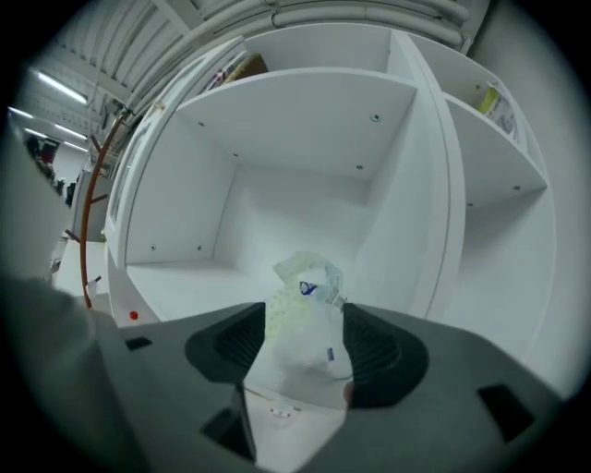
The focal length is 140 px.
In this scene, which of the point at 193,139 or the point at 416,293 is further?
the point at 193,139

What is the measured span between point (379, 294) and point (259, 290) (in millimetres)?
267

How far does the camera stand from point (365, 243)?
234mm

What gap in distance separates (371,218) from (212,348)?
0.26 metres

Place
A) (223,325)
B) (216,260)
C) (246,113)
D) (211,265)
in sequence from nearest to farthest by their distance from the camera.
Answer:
1. (223,325)
2. (246,113)
3. (211,265)
4. (216,260)

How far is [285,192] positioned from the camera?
0.34 meters

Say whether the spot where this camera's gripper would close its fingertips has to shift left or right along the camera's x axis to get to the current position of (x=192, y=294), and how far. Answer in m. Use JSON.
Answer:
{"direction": "left", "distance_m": 0.165}

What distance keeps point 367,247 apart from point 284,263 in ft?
0.62

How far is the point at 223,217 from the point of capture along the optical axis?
385mm

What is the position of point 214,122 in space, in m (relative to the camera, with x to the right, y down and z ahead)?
(-0.161, -0.219, 0.202)

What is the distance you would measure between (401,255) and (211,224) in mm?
420

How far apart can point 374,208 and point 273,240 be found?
235 millimetres

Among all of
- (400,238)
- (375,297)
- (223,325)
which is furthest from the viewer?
(375,297)

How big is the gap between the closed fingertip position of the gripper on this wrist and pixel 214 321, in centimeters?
6.1

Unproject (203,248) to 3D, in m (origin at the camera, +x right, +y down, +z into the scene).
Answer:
(-0.264, 0.035, 0.347)

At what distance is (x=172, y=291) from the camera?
16.5cm

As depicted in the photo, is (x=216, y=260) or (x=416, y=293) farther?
(x=216, y=260)

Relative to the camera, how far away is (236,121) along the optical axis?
0.20m

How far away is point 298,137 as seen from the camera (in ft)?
0.71

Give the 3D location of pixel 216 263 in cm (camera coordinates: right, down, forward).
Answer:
(-23.2, 8.1, 36.2)

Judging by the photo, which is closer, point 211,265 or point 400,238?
point 400,238

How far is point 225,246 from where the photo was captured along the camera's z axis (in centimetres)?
37.5

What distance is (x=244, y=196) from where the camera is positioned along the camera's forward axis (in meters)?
0.37

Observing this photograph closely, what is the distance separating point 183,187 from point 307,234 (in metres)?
0.30

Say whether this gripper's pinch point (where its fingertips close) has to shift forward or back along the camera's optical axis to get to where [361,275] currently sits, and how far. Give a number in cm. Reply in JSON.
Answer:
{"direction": "forward", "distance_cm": 10.2}

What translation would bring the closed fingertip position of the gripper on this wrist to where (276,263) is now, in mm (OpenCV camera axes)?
(-45, 16, 229)

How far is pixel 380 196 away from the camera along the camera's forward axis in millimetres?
192
